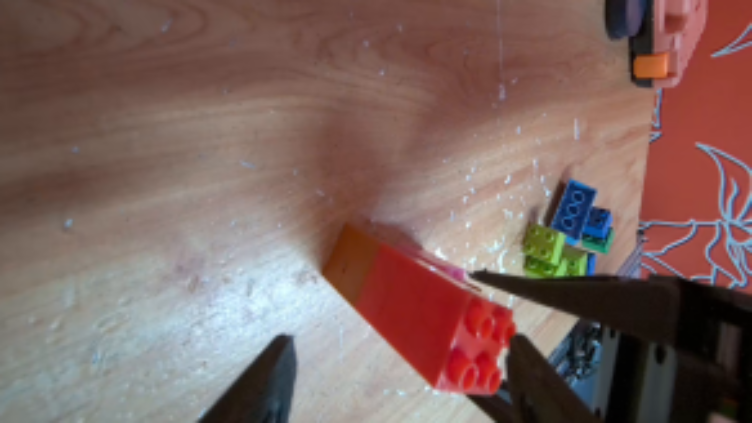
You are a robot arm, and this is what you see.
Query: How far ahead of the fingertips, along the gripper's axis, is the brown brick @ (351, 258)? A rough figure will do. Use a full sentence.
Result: Projected onto the approach axis, the distance from the fingertips to the brown brick @ (351, 258) comes to 70 mm.
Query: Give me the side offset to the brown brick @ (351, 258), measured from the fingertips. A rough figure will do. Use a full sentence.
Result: To line the gripper up with the brown brick @ (351, 258), it needs to move 26 mm to the left.
